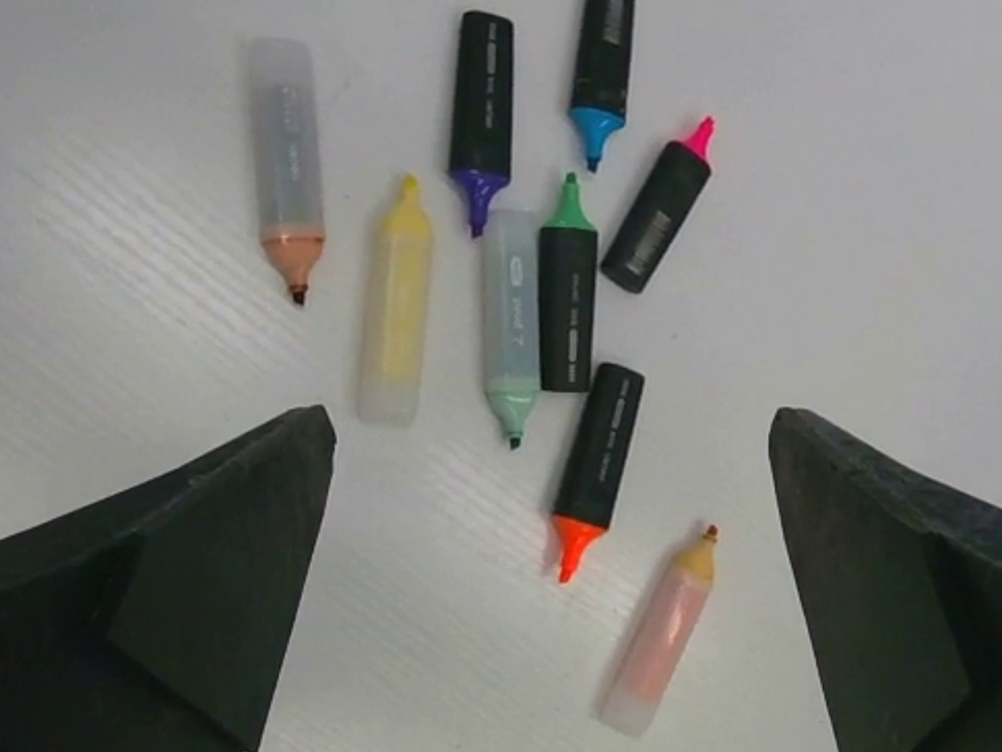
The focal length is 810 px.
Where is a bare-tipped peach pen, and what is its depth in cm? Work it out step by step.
Position in the image: (279, 69)
Endpoints: (278, 40), (298, 304)
Size in the image = √((298 - 278)² + (304 - 40)²) = 265 px
True size ≈ 10.5 cm
Distance from the camera = focal length · true size / size in the image = 810 · 10.5 / 265 = 32.1 cm
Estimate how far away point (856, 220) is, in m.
0.454
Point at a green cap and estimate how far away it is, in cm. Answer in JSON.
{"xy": [569, 217], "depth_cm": 36.0}
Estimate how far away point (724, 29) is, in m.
0.420
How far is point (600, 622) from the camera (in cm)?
36.9
